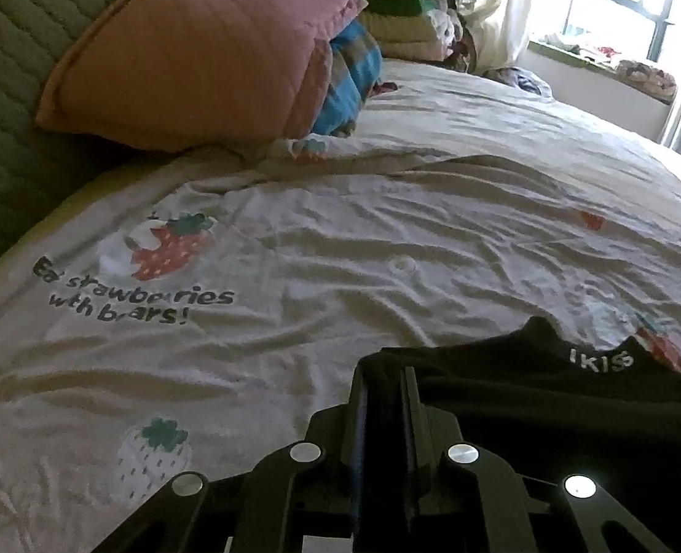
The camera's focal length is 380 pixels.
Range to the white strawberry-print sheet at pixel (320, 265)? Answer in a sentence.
The range from the camera to the white strawberry-print sheet at pixel (320, 265) is 383 mm.
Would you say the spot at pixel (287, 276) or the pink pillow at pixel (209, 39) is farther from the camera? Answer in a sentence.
When the spot at pixel (287, 276) and the pink pillow at pixel (209, 39) are compared by camera distance, the farther is the pink pillow at pixel (209, 39).
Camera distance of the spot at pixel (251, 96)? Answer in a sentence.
The spot at pixel (251, 96) has a depth from the camera of 481 mm.
